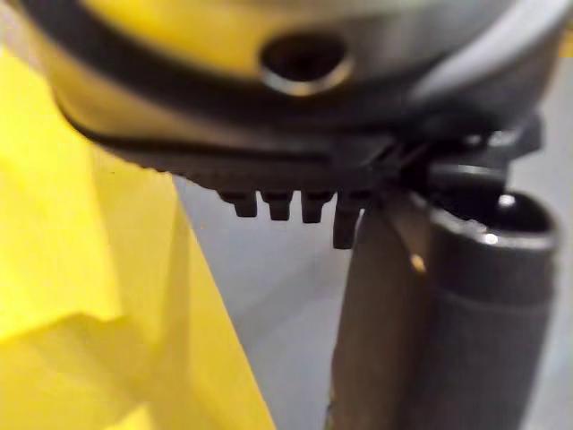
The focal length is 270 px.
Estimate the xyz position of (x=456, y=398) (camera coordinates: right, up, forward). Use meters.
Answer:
(0.025, -0.027, 0.043)

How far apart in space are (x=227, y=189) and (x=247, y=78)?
34mm

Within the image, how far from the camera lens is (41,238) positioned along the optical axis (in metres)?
0.207

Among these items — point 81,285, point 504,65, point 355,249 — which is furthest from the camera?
point 81,285

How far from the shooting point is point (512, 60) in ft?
0.128

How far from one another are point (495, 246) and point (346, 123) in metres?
0.028

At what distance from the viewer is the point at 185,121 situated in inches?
2.25

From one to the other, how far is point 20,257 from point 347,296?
0.236 meters

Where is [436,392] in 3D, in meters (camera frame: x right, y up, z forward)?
(0.023, -0.026, 0.044)

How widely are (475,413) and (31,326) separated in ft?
0.768

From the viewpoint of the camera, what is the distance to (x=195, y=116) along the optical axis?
0.180 ft

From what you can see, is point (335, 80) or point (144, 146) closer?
point (335, 80)

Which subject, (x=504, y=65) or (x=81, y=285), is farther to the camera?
(x=81, y=285)

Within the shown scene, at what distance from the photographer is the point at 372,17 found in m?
0.044

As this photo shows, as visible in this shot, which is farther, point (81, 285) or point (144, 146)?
point (81, 285)

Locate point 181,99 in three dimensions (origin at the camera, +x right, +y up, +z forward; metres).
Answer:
(-0.024, 0.027, 0.055)

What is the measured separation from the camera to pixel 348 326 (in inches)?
2.78

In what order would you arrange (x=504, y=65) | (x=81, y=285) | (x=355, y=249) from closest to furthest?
(x=504, y=65), (x=355, y=249), (x=81, y=285)

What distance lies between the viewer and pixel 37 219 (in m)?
0.214

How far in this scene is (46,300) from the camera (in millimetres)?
184

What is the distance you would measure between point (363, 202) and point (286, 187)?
0.020 meters

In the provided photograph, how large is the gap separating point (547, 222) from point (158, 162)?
8.8 cm

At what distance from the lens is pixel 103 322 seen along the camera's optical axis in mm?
210
